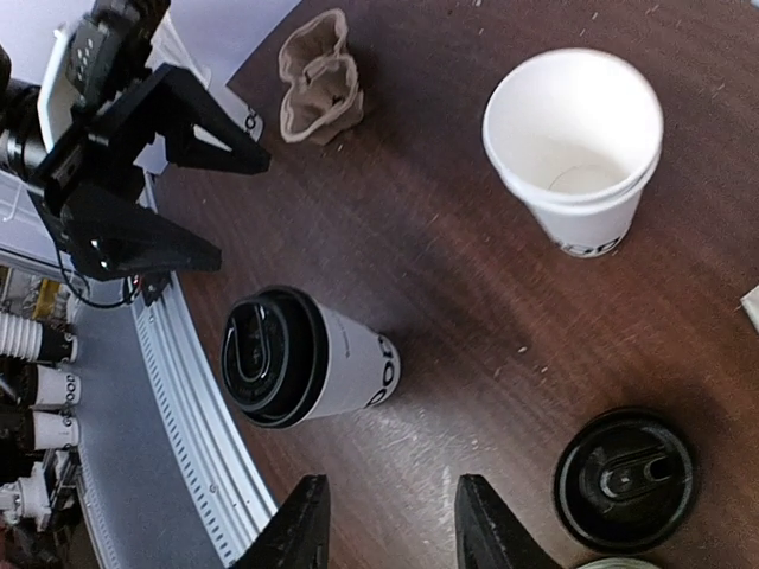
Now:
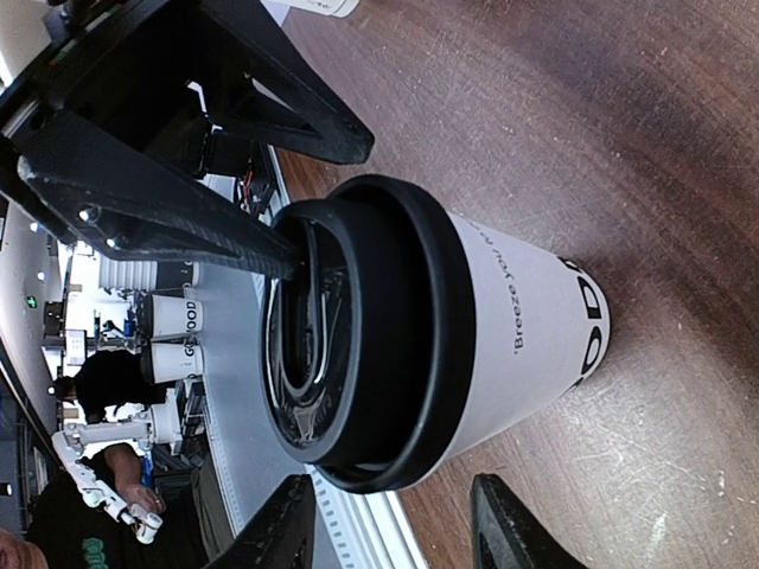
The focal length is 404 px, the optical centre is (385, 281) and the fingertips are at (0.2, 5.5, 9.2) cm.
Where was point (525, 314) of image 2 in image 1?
[348, 343]
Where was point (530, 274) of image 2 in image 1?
[353, 331]
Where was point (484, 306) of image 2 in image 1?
[332, 339]
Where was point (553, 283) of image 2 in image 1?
[364, 337]
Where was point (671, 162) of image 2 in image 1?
[432, 278]
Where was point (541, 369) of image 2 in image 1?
[358, 370]
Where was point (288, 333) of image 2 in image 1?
[244, 353]
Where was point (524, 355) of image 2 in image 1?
[350, 360]
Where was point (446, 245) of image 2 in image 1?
[317, 312]
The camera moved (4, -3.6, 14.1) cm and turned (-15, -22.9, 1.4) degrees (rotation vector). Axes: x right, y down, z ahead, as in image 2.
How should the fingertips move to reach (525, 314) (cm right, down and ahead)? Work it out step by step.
Match in image 1: (348, 343)
Lens distortion: small
With the camera's turn undone = (348, 343) rotated by (15, 22.9, -1.4) degrees = (515, 234)
Disparity in y = 234 − 314 = -80 px
Pixels from centre = 234 − 281 = -47 px
Depth = (focal length × move down − pixels from centre × move ahead) / disparity = (404 × (-3.6) − (-47) × 14.1) / (-80) = (-1454.4 − (-662.7)) / (-80) = -791.7 / (-80) = 9.9 cm
Right of the camera ≈ 3.6 cm
Down from the camera ≈ 0.9 cm
From the fingertips = (right, down, depth) − fingertips = (3.6, 0.9, 9.9) − (0.2, 5.5, 9.2) = (3.4, -4.6, 0.7) cm
Between the fingers? no
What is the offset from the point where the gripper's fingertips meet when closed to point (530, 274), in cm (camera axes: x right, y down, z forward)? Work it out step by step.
Match in image 1: (353, 331)
Lens distortion: small
With the camera's turn undone = (353, 331) rotated by (15, 22.9, -1.4) degrees = (520, 222)
Disparity in y = 222 − 274 = -52 px
Pixels from centre = 222 − 281 = -59 px
Depth = (focal length × move down − pixels from centre × move ahead) / disparity = (404 × (-3.6) − (-59) × 14.1) / (-52) = (-1454.4 − (-831.9)) / (-52) = -622.5 / (-52) = 12.0 cm
Right of the camera ≈ 4.5 cm
Down from the camera ≈ -0.2 cm
From the fingertips = (right, down, depth) − fingertips = (4.5, -0.2, 12.0) − (0.2, 5.5, 9.2) = (4.3, -5.7, 2.8) cm
Between the fingers? no
